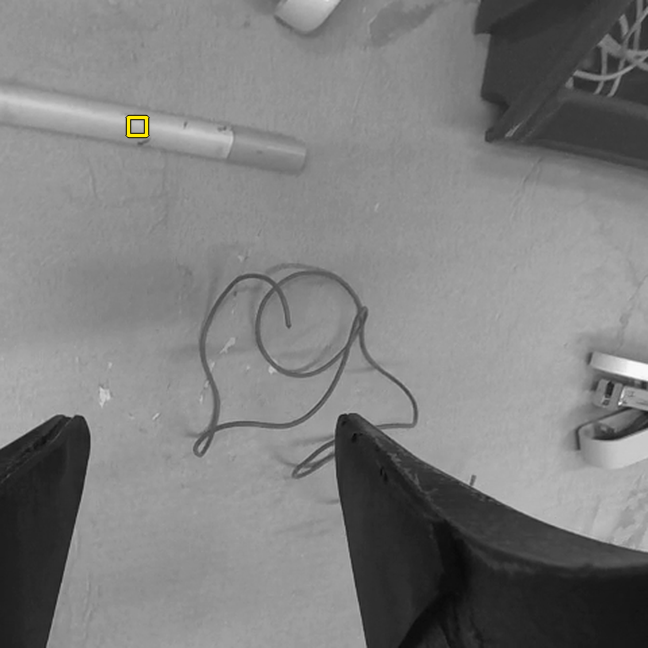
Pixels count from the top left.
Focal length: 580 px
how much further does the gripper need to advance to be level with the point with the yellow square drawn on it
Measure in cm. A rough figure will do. 12 centimetres
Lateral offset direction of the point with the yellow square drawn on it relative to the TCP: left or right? Left
